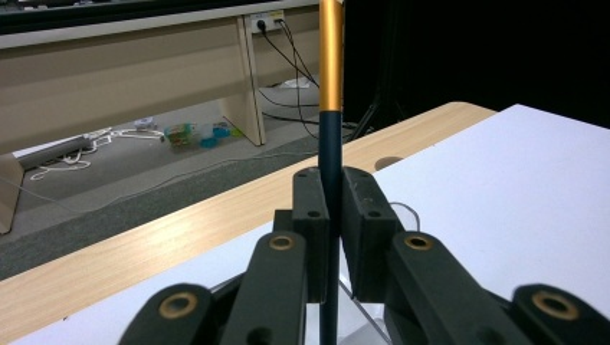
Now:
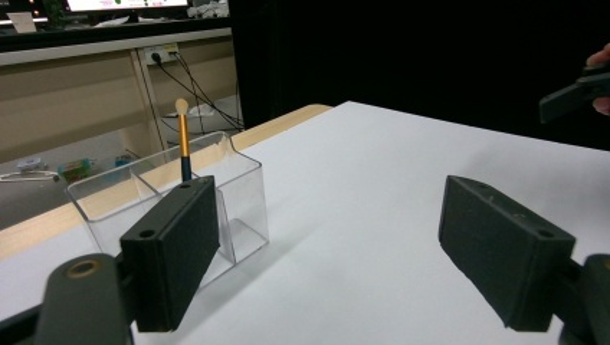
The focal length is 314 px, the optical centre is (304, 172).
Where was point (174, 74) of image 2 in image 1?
[277, 43]
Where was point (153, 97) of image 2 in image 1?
[254, 66]
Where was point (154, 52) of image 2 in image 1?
[260, 19]
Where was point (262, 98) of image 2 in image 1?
[368, 76]
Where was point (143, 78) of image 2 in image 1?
[246, 47]
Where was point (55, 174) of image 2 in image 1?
[162, 135]
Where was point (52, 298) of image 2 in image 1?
on the gripper
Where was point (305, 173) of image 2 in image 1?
[484, 234]
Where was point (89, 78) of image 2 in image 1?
[197, 45]
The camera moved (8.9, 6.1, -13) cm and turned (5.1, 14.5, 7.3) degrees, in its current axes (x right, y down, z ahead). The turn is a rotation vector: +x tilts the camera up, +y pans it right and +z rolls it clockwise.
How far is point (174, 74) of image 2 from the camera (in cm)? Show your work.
Same point in image 1: (277, 43)
Lens distortion: small
With the camera's turn undone = (277, 43) rotated by (-5.1, -14.5, -7.3) degrees = (180, 78)
Disparity in x = 180 - 174 = 6 px, too small to triangulate
Depth by eye ≈ 161.6 cm
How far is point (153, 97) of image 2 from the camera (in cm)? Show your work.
Same point in image 1: (254, 66)
Lens distortion: small
With the camera's turn undone = (254, 66) rotated by (-5.1, -14.5, -7.3) degrees = (157, 102)
Disparity in y = 102 - 97 = 5 px, too small to triangulate
Depth by eye ≈ 157.9 cm
